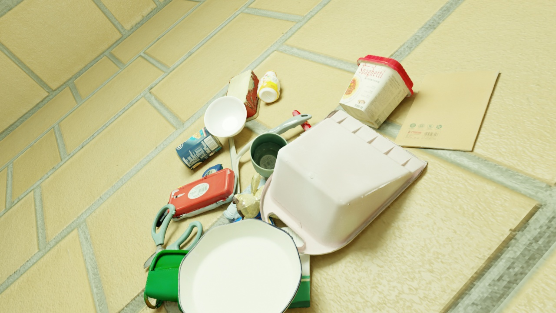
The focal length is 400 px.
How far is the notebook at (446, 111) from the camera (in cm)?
79.1
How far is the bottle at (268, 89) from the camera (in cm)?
114.2
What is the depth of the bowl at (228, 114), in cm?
107.8
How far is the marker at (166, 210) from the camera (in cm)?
103.0
